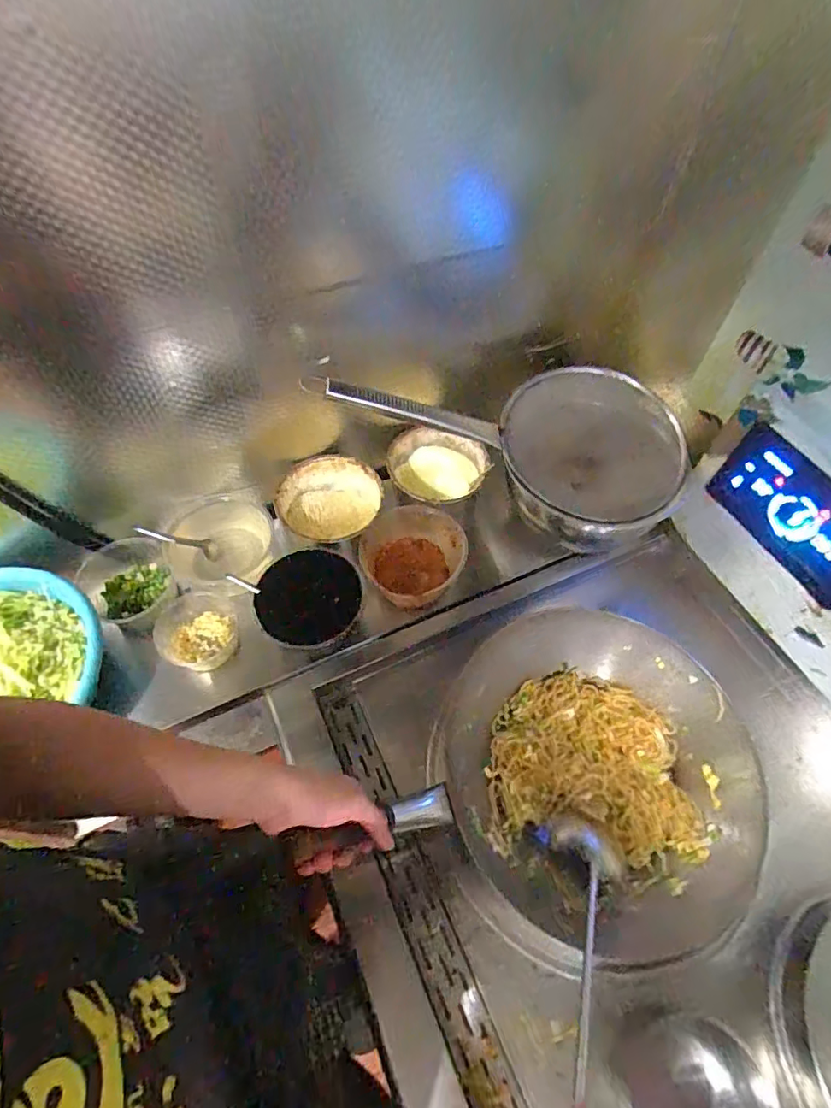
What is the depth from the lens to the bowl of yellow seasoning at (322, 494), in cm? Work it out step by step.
Opposite edges: (274, 499), (383, 499)
True size parallel to the image plane ~ 19.0 cm
Size in pixels = 383 - 274 = 109 px
Focal length ~ 520 px
Distance = focal length * true size / size in pixels = 520 * 19.0 / 109 = 90.6 cm
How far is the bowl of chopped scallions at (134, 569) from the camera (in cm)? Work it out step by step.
Opposite edges: (74, 581), (174, 581)
True size parallel to the image plane ~ 16.1 cm
Size in pixels = 174 - 74 = 100 px
Distance = focal length * true size / size in pixels = 520 * 16.1 / 100 = 83.7 cm
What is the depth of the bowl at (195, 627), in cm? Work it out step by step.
Opposite edges: (152, 633), (239, 634)
True size parallel to the image plane ~ 13.5 cm
Size in pixels = sqrt((239 - 152)**2 + (634 - 633)**2) = 87 px
Distance = focal length * true size / size in pixels = 520 * 13.5 / 87 = 80.7 cm
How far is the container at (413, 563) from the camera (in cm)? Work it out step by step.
Opposite edges: (357, 556), (467, 556)
True size parallel to the image plane ~ 18.6 cm
Size in pixels = 467 - 357 = 110 px
Distance = focal length * true size / size in pixels = 520 * 18.6 / 110 = 87.9 cm
